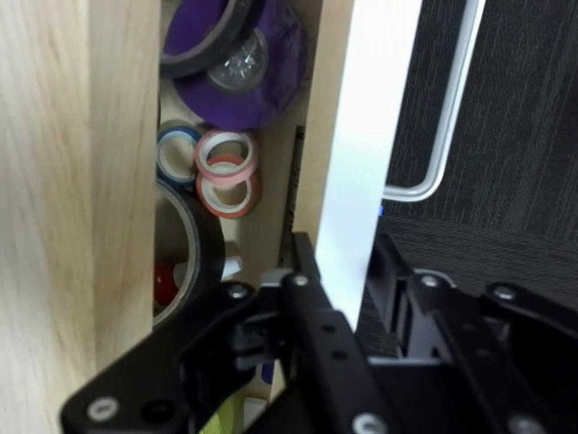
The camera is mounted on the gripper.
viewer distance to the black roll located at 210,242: 23 cm.
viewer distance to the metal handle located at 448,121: 20 cm.
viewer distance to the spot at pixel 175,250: 24 cm.
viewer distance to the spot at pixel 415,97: 91 cm.
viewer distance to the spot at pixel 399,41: 13 cm.
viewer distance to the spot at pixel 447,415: 8 cm.
